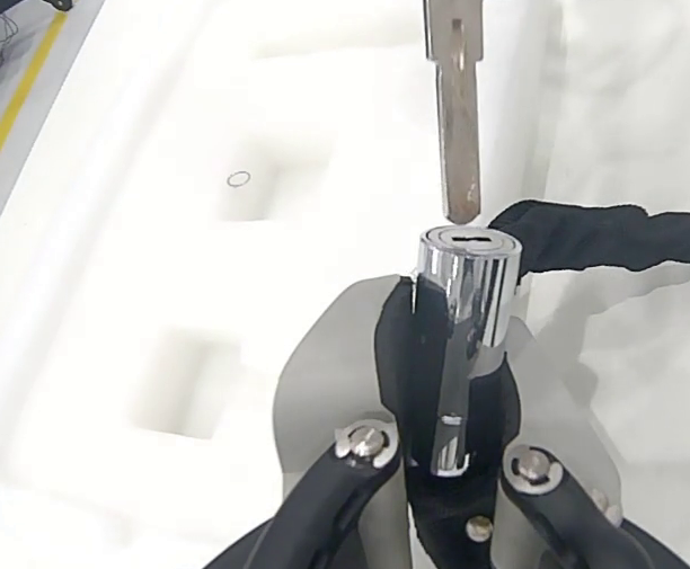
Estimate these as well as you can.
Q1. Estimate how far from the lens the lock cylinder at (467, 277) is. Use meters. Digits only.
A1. 0.096

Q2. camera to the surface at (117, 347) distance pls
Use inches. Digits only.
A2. 9.5

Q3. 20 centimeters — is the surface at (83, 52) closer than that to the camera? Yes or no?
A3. No

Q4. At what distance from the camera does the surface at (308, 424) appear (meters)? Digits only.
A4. 0.092

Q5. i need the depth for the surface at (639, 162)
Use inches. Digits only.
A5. 8.2

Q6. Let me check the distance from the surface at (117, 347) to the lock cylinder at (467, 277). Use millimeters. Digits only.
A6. 186

